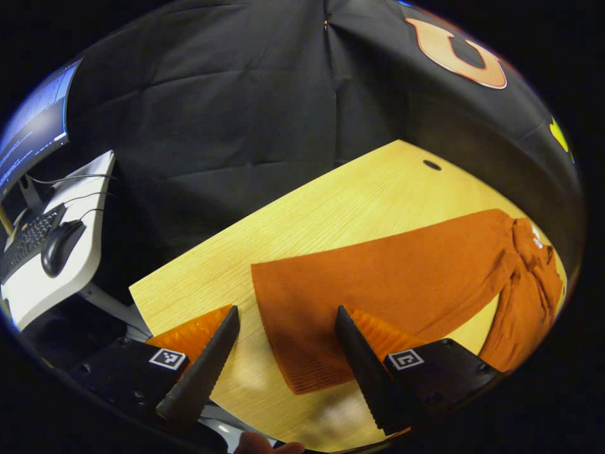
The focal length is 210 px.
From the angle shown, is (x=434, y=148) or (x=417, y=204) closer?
(x=417, y=204)

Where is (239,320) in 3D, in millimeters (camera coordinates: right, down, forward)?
(-48, 80, 133)

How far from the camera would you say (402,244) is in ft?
0.688

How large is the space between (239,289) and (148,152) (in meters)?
0.525

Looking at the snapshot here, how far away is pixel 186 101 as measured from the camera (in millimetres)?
355

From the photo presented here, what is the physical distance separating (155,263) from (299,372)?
0.786 m

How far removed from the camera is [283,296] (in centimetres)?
15.7

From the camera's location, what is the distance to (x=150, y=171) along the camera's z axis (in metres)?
0.432

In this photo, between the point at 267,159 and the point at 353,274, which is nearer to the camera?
the point at 353,274

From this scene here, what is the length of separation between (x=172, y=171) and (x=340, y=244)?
522mm

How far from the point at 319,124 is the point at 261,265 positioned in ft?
1.773

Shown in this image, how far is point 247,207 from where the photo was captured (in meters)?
0.644

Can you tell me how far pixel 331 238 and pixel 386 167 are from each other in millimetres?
258

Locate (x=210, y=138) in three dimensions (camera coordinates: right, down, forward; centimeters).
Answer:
(-24.5, -27.3, 45.4)

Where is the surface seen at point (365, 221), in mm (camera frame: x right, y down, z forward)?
(76, -8, 236)

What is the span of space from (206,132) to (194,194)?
21.8cm

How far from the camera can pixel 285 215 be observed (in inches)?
9.21

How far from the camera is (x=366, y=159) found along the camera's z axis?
38.3cm

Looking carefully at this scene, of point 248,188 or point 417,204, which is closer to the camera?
point 417,204

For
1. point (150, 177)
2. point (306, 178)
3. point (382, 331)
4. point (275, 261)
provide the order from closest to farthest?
point (382, 331) → point (275, 261) → point (150, 177) → point (306, 178)

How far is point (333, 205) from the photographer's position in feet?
0.838

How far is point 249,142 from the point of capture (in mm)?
505

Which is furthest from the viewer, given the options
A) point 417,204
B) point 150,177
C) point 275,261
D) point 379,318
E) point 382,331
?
point 150,177
